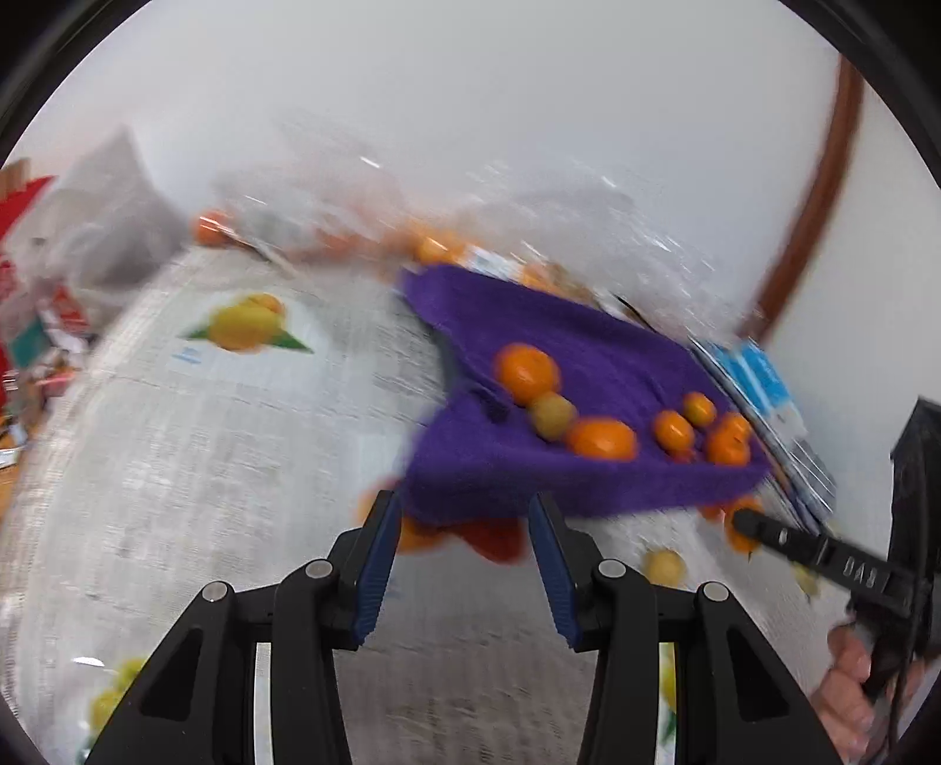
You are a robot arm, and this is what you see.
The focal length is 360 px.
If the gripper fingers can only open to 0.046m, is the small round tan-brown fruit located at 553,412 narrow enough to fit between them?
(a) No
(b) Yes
(b) Yes
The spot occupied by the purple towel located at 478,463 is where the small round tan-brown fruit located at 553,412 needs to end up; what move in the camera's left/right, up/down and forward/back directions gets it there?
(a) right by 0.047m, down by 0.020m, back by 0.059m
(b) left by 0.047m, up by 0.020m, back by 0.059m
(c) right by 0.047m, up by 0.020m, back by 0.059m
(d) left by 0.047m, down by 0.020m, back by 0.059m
(d) left by 0.047m, down by 0.020m, back by 0.059m
